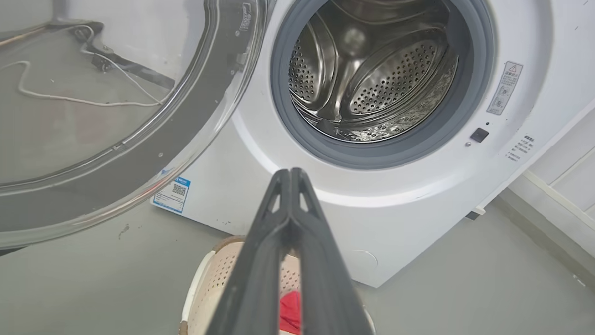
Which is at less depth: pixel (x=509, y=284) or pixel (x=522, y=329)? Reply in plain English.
Of pixel (x=509, y=284) and pixel (x=522, y=329), the one in front from the camera's view is pixel (x=522, y=329).

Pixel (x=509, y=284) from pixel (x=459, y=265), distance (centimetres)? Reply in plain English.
distance from pixel (x=509, y=284) to pixel (x=459, y=265) is roughly 25.2 centimeters

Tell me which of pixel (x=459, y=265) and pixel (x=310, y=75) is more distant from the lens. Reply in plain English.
Of pixel (x=459, y=265) and pixel (x=310, y=75), the one sitting further away is pixel (x=459, y=265).

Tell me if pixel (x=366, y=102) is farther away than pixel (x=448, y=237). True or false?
false

